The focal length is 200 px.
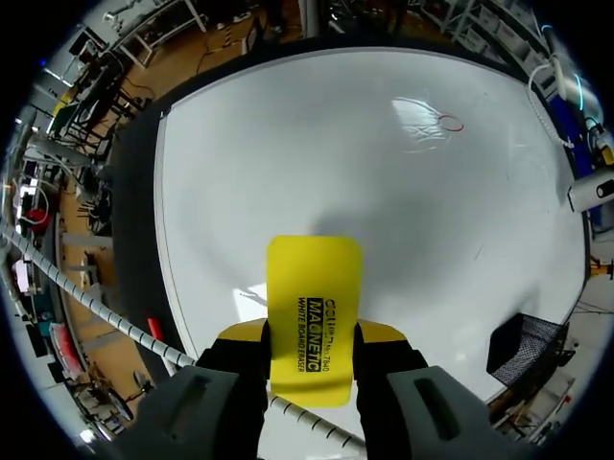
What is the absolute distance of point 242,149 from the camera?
191 mm

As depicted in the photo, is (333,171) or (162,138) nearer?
(333,171)

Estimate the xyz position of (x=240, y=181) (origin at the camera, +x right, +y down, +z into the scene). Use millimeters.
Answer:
(-71, -53, 187)

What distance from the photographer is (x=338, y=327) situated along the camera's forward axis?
3.64 inches

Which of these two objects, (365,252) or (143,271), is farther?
(143,271)

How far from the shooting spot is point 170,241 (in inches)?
7.44

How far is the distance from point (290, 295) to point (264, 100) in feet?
0.715

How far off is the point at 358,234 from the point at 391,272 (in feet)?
0.153

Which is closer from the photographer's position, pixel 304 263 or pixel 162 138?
pixel 304 263

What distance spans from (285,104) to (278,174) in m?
0.089

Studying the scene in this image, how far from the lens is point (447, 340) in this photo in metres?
0.159

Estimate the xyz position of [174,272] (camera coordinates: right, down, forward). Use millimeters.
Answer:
(-155, 42, 186)

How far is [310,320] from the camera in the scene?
93 millimetres

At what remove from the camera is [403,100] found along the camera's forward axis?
18.3 centimetres

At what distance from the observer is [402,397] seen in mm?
39

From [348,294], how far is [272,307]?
0.123 ft

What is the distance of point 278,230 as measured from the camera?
180 millimetres

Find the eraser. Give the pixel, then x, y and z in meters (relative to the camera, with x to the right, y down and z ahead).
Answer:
[313, 307], at (0.000, 0.035, 0.094)
